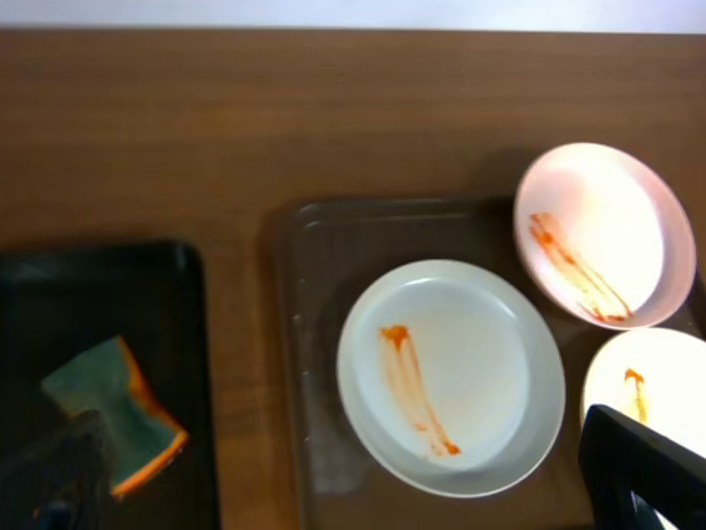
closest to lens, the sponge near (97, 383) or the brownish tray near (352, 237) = the sponge
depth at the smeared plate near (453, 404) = 39.1cm
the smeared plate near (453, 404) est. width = 18.8cm
